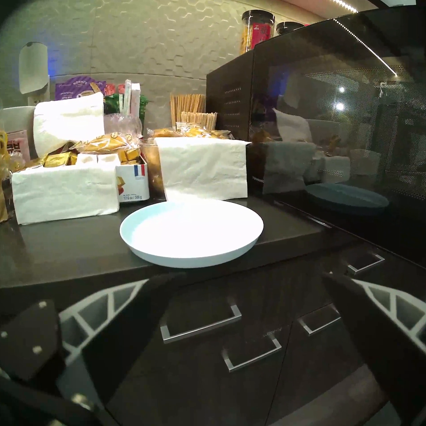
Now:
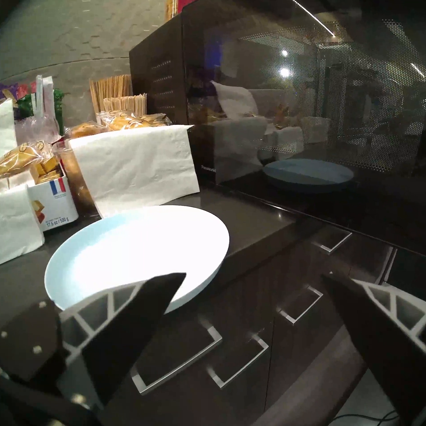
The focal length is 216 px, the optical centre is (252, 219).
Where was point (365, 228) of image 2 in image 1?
[382, 242]
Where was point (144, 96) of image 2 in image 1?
[215, 114]
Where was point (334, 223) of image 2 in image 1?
[356, 235]
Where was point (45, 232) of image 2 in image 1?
[121, 203]
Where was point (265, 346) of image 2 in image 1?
[278, 346]
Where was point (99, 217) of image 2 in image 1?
[165, 200]
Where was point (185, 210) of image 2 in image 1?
[232, 206]
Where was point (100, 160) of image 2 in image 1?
[176, 157]
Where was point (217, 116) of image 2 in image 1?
[273, 139]
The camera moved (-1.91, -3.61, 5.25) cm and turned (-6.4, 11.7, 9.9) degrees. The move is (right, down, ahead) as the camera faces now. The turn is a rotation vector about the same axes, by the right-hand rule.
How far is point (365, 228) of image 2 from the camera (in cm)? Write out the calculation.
In image 1: (382, 242)
Lens distortion: too large to triangulate
Depth ≈ 24.0 cm
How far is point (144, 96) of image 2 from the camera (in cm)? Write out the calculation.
In image 1: (215, 114)
Lens distortion: too large to triangulate
Depth ≈ 47.2 cm
